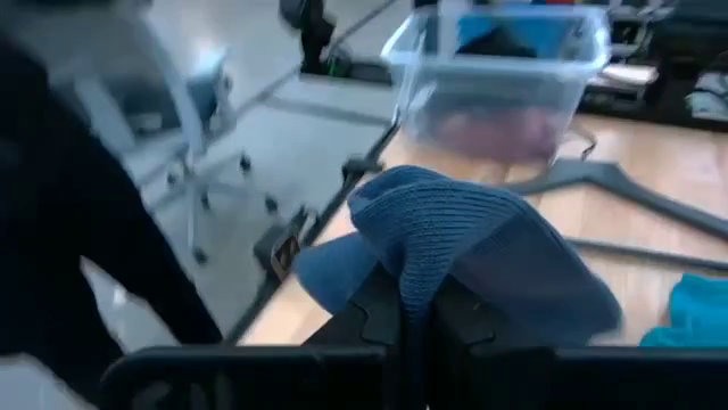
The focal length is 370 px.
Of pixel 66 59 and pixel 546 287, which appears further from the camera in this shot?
pixel 66 59

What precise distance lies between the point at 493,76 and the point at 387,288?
16.57 inches

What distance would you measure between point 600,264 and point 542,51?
342 mm

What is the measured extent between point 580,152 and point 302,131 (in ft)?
7.36

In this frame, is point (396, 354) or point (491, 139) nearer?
point (396, 354)

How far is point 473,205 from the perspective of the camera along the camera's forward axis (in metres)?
0.09

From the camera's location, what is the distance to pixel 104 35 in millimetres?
1189

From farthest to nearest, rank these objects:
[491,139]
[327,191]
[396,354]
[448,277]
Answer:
1. [327,191]
2. [491,139]
3. [448,277]
4. [396,354]

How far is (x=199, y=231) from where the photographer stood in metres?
1.90

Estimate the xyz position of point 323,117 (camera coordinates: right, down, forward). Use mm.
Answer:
(-304, -657, 2711)

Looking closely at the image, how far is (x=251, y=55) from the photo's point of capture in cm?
364.1

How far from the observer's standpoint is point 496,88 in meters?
0.45

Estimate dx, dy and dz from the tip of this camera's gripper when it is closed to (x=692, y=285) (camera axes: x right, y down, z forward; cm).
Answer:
(29.9, 5.6, 23.3)

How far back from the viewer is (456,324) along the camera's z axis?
2.50 inches

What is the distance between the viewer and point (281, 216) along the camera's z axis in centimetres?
193.4

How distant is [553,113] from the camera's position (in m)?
0.45

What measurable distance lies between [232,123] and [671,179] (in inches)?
61.86

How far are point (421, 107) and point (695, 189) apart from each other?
0.36m

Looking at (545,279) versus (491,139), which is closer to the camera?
(545,279)

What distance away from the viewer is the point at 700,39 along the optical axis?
0.46 meters

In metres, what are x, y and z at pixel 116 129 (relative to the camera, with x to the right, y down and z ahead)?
(-0.918, -0.286, 1.341)

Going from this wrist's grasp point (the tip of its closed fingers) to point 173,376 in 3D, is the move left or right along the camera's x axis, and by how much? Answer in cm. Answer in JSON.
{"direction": "left", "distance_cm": 2.8}

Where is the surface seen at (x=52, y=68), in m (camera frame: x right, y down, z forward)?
(-1.084, -0.478, 1.258)

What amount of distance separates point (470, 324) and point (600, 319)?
76 millimetres

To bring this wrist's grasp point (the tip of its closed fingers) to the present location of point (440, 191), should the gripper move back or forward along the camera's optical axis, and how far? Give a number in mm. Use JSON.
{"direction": "back", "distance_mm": 26}

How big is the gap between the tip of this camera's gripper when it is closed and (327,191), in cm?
195.3

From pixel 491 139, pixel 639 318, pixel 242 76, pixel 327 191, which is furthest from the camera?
pixel 242 76
